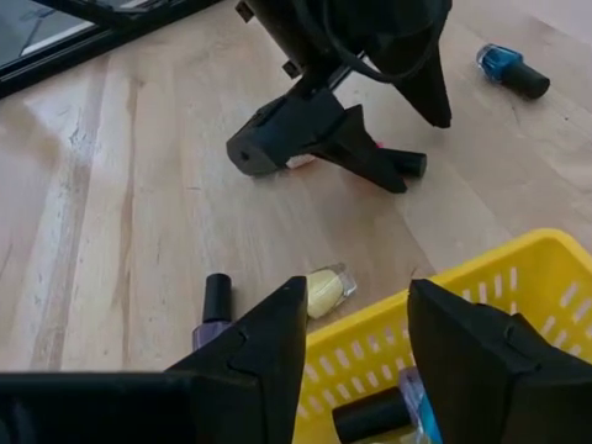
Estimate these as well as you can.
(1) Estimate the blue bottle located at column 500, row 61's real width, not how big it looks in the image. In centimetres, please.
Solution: 2.5 centimetres
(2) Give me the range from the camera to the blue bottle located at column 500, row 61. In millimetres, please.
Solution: 289 millimetres
